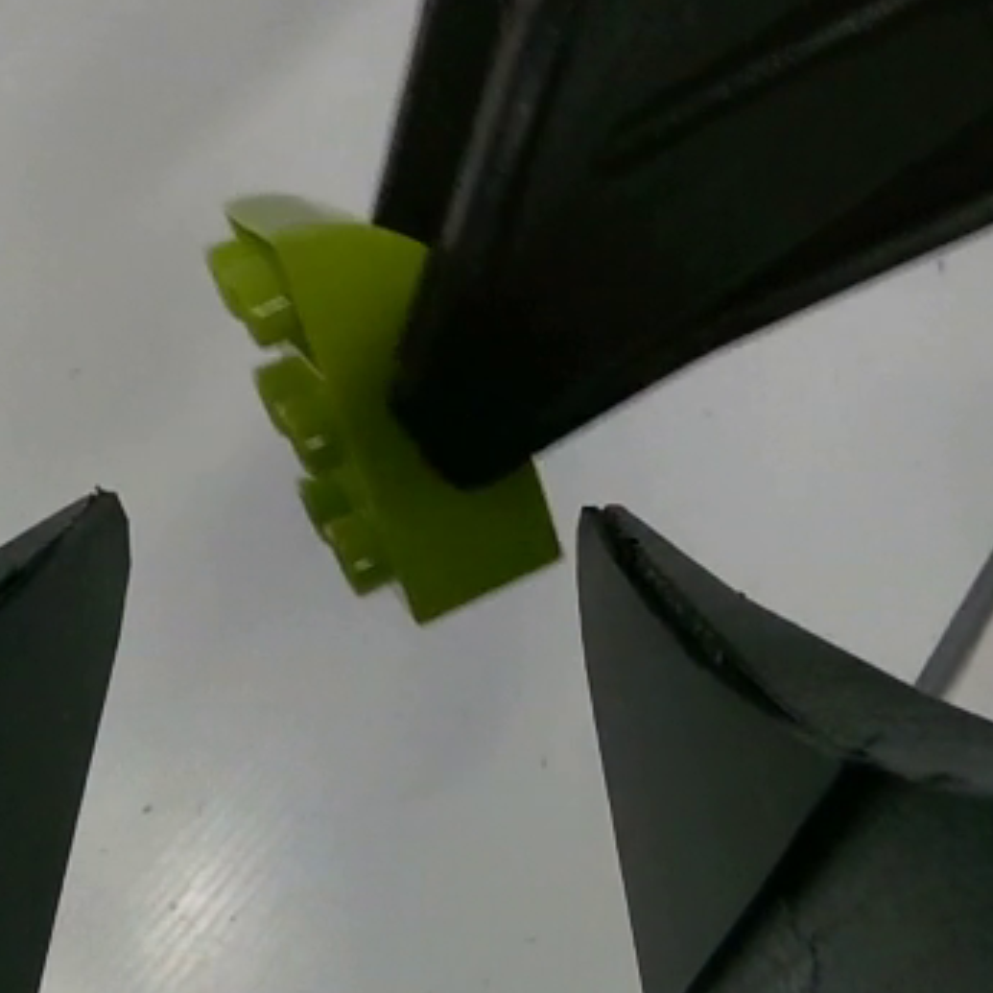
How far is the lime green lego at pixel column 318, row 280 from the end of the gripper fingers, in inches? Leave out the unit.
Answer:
1.8
